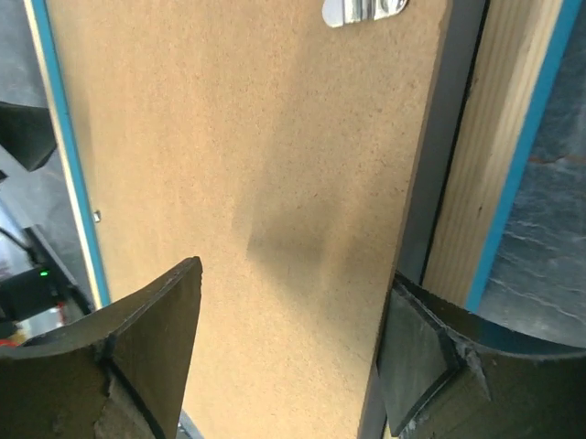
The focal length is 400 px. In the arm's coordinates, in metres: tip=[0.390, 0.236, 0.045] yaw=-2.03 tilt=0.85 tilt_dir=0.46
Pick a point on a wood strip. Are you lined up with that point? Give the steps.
Wood strip: at (521, 20)
Going straight down, the gripper lands at: (291, 260)
Gap right in the image ≈ 0.059 m
Gap up in the image ≈ 0.082 m
Image right, in the arm's axes = (cos(yaw), sin(yaw)) = (cos(-2.03), sin(-2.03)) = (-0.443, -0.896)
Image up, in the arm's axes = (-sin(yaw), cos(yaw)) = (0.896, -0.443)
Move = gap right × image right + gap up × image up = 0.059 × (-0.443, -0.896) + 0.082 × (0.896, -0.443) = (0.047, -0.089) m
Target = tip + move = (0.390, 0.236) + (0.047, -0.089) = (0.437, 0.147) m
Length of the move = √(0.047² + (-0.089)²) = 0.101 m
Lined up (within 0.02 m)? 0.101 ≥ 0.02, so no
